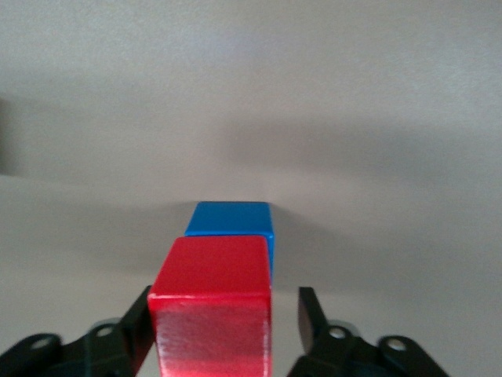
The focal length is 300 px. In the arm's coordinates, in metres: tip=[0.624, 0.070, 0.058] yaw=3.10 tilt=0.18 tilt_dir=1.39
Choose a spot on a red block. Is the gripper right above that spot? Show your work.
Red block: at (212, 302)
Spot straight below the gripper: (232, 300)
Gap right in the image ≈ -0.004 m
Gap up in the image ≈ 0.028 m
Image right, in the arm's axes = (cos(yaw), sin(yaw)) = (cos(3.10), sin(3.10)) = (-0.999, 0.042)
Image up, in the arm's axes = (-sin(yaw), cos(yaw)) = (-0.042, -0.999)
Move = gap right × image right + gap up × image up = -0.004 × (-0.999, 0.042) + 0.028 × (-0.042, -0.999) = (0.003, -0.028) m
Goal = tip + move = (0.624, 0.070) + (0.003, -0.028) = (0.627, 0.042) m
Distance to move = √(0.003² + (-0.028)²) = 0.028 m
Lined up (within 0.02 m)? 0.028 ≥ 0.02, so no
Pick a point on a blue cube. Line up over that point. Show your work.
Blue cube: at (230, 220)
Spot straight below the gripper: (232, 300)
Gap right in the image ≈ -0.002 m
Gap up in the image ≈ 0.035 m
Image right, in the arm's axes = (cos(yaw), sin(yaw)) = (cos(3.10), sin(3.10)) = (-0.999, 0.042)
Image up, in the arm's axes = (-sin(yaw), cos(yaw)) = (-0.042, -0.999)
Move = gap right × image right + gap up × image up = -0.002 × (-0.999, 0.042) + 0.035 × (-0.042, -0.999) = (0.001, -0.035) m
Goal = tip + move = (0.624, 0.070) + (0.001, -0.035) = (0.625, 0.035) m
Distance to move = √(0.001² + (-0.035)²) = 0.035 m
Lined up already (within 0.02 m)? 0.035 ≥ 0.02, so no
